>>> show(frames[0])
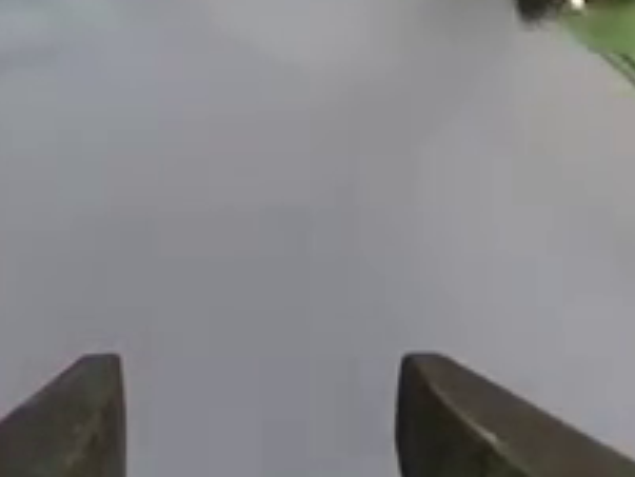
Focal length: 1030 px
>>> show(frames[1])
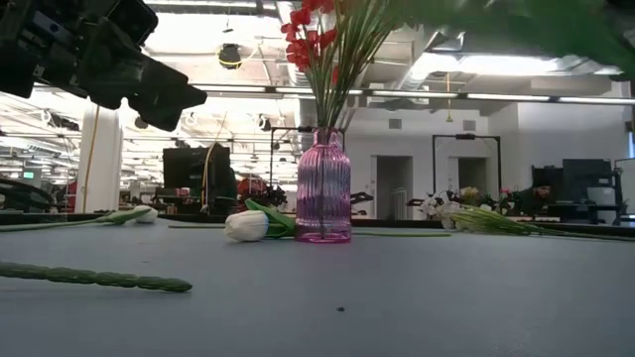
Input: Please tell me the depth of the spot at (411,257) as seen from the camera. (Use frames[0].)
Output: 391mm.
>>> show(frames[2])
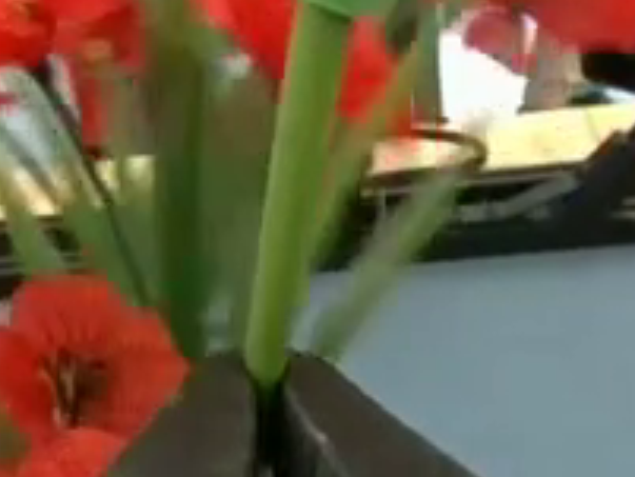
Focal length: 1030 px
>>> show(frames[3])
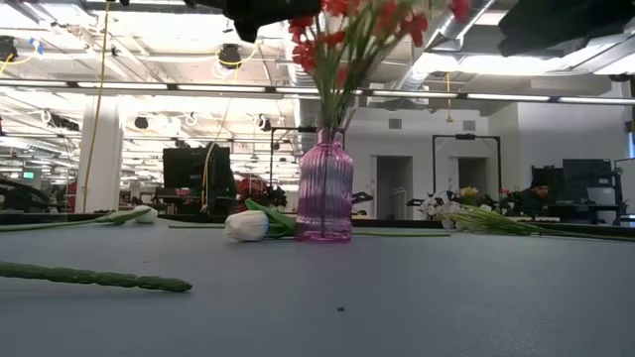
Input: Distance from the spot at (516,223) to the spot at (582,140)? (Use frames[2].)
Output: 94mm.
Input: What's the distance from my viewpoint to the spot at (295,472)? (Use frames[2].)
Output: 89mm.
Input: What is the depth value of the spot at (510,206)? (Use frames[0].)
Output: 428mm.
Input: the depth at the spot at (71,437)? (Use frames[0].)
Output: 82mm.
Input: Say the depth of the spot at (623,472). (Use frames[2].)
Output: 457mm.
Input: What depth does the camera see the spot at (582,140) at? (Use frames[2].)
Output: 665mm.
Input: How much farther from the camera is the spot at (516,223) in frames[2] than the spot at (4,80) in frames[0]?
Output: 147mm.
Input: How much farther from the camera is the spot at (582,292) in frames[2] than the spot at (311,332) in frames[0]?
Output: 223mm.
